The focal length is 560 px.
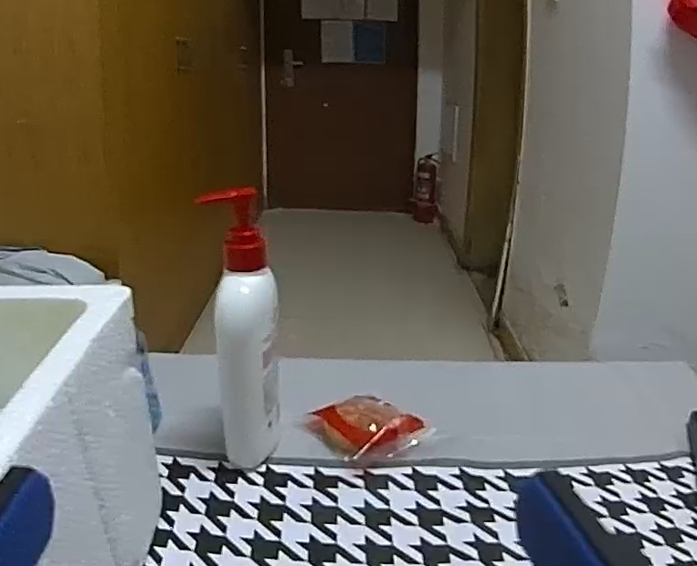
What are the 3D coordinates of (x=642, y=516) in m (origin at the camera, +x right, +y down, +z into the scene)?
(0.223, 0.167, 0.348)

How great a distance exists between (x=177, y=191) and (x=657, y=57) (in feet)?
5.303

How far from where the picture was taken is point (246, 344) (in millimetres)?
359

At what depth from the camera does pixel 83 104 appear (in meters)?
1.264

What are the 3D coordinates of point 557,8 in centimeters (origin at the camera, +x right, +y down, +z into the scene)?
(68.1, -86.5, 153.5)

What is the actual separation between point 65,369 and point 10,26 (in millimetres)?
1425

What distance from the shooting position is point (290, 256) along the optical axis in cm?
307.9

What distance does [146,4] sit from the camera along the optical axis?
4.876 ft

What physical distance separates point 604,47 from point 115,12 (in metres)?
1.274

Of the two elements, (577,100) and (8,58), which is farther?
(577,100)

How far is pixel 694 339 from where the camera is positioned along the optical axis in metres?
1.364

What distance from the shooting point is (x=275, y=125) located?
3.778 metres

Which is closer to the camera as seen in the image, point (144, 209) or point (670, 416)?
point (670, 416)

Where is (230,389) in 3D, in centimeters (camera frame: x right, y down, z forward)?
(-8.0, 7.3, 37.1)

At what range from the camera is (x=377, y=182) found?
3.922 meters

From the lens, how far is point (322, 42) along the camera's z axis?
3.563m

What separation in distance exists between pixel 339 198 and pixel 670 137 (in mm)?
2938

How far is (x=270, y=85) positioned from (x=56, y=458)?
378.4 centimetres

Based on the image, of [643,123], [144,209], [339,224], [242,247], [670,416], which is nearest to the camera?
[242,247]

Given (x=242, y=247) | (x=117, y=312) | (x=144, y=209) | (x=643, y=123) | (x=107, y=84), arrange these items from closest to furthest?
(x=117, y=312), (x=242, y=247), (x=643, y=123), (x=107, y=84), (x=144, y=209)

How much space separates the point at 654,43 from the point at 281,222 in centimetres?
287.0

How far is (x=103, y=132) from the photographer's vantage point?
4.246 feet

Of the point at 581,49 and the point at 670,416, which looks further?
the point at 581,49
